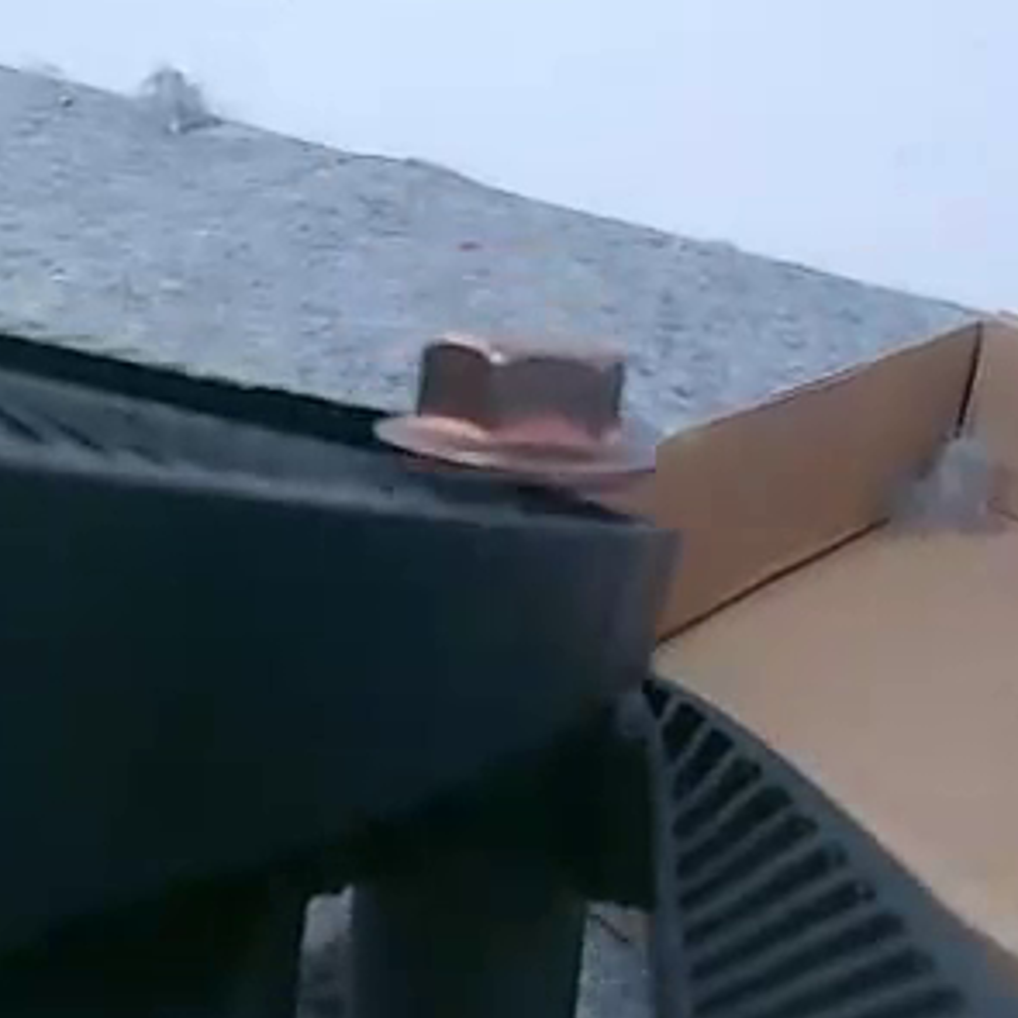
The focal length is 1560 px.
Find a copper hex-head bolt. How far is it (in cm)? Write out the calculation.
Position in the image: (519, 412)
Edge pixels: (513, 474), (524, 343)
Apparent size = sqrt((524 - 513)^2 + (474 - 343)^2) = 131 px
True size ≈ 1.1 cm
Depth = focal length * true size / apparent size = 1560 * 1.1 / 131 = 13.1 cm
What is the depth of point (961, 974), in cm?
9.1
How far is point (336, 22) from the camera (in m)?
0.523
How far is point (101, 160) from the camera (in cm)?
51.5
